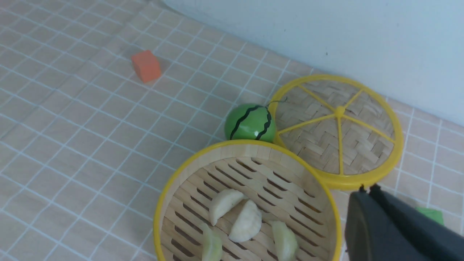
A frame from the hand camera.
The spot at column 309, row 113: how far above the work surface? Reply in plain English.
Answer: Relative to the work surface, the height of the spot at column 309, row 113 is 0.031 meters.
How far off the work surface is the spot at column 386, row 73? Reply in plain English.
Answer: Relative to the work surface, the height of the spot at column 386, row 73 is 0.041 meters.
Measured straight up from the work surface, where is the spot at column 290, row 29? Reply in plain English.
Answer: The spot at column 290, row 29 is 0.061 meters above the work surface.
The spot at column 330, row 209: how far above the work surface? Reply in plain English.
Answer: The spot at column 330, row 209 is 0.061 meters above the work surface.
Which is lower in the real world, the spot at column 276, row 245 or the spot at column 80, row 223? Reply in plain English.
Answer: Of the spot at column 276, row 245 and the spot at column 80, row 223, the spot at column 80, row 223 is lower.
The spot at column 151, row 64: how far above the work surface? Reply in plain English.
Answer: Relative to the work surface, the height of the spot at column 151, row 64 is 0.037 meters.
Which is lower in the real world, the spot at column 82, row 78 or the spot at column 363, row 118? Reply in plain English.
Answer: The one that's lower is the spot at column 82, row 78.
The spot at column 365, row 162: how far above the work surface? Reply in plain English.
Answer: Relative to the work surface, the height of the spot at column 365, row 162 is 0.022 meters.
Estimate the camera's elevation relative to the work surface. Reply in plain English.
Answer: The lens's height over the work surface is 0.447 meters.
